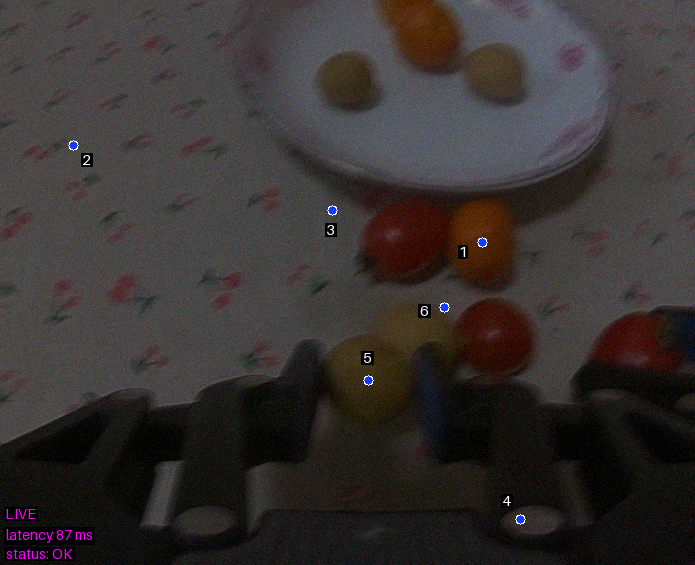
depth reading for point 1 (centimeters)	19.9
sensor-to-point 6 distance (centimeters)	21.5
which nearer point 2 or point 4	point 4
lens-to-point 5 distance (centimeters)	14.8
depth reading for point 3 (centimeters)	23.3
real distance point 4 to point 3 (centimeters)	18.1
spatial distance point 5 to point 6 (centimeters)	7.6
